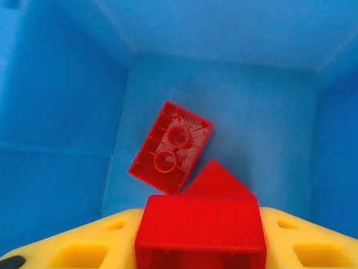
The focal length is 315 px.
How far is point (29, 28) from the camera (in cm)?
11.3
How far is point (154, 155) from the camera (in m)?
0.181
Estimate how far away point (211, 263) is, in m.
0.074
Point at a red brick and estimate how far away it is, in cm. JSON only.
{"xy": [201, 232], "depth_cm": 7.5}
